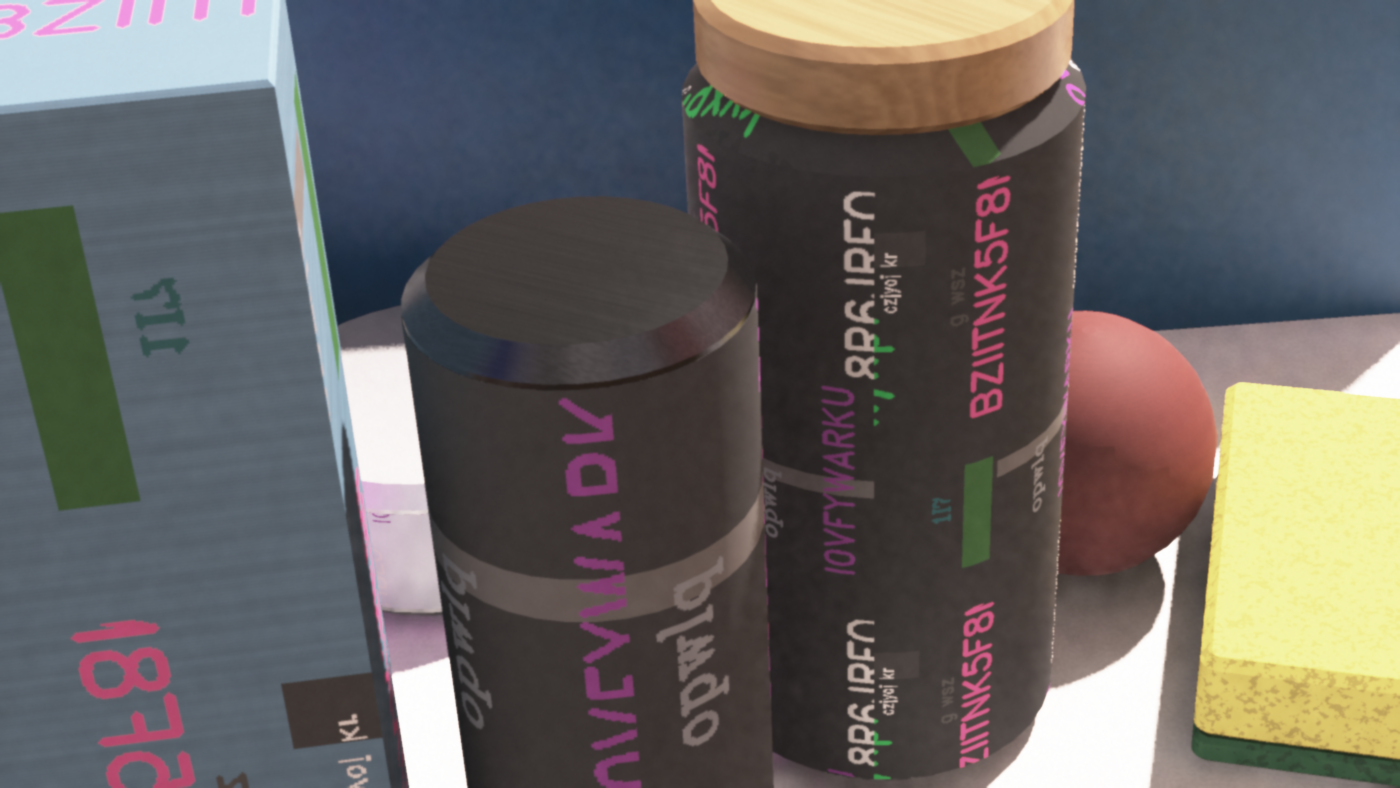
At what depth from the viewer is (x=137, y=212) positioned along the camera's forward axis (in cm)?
27.4

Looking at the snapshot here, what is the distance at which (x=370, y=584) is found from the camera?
340 millimetres

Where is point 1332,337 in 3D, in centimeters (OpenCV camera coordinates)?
(16.2, -1.4, 54.1)

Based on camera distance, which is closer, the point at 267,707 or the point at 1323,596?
the point at 267,707

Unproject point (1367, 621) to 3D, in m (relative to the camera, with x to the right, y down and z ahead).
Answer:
(0.128, 0.044, 0.406)

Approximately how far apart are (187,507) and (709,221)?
106 mm

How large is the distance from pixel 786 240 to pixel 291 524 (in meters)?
0.095

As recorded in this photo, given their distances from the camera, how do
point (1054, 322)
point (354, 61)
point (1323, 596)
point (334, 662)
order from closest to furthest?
point (334, 662), point (1054, 322), point (1323, 596), point (354, 61)

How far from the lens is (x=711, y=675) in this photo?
0.330 metres

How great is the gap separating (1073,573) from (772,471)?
103mm

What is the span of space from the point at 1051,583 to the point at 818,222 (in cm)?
10.1

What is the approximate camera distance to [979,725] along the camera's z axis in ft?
1.316

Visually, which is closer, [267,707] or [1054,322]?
[267,707]

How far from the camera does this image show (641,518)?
1.009 feet

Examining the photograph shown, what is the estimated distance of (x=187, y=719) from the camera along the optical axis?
12.56 inches

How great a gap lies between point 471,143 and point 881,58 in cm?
19.7

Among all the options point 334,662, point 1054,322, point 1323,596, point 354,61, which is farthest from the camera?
point 354,61

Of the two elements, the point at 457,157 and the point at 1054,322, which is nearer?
the point at 1054,322

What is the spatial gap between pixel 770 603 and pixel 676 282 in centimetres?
10.0

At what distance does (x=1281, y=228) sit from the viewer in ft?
1.751

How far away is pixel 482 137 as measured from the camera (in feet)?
1.658

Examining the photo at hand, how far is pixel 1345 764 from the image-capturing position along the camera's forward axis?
0.403 m

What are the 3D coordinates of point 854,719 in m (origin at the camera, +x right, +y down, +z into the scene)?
(0.029, 0.061, 0.396)
